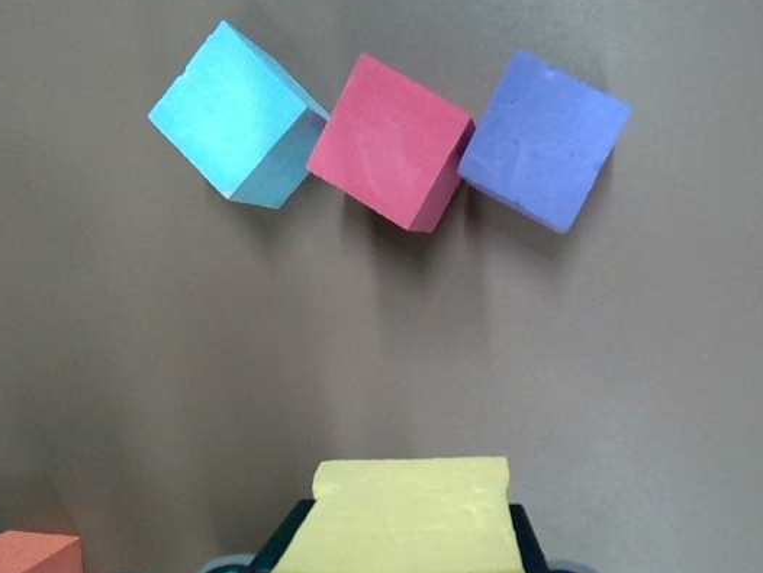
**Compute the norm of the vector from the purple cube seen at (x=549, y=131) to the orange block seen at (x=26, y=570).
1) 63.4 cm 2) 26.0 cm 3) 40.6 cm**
3) 40.6 cm

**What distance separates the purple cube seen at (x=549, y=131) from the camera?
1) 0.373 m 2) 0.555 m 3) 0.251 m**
3) 0.251 m

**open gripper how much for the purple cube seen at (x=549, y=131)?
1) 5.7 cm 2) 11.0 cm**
1) 5.7 cm

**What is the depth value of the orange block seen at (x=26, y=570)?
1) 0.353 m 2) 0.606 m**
1) 0.353 m

